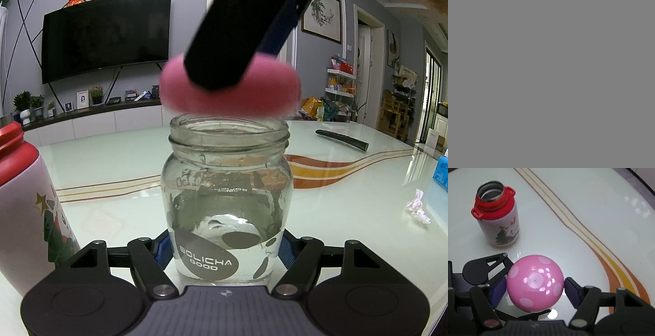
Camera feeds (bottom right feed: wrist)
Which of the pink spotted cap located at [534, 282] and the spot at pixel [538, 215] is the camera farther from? The spot at pixel [538, 215]
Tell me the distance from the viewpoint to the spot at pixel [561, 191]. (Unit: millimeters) 412 mm
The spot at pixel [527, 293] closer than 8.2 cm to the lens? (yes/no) No
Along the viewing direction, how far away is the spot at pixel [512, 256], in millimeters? 318 mm
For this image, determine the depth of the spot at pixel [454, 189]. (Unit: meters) 0.379 m
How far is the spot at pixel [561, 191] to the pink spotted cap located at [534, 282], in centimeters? 36.0 cm
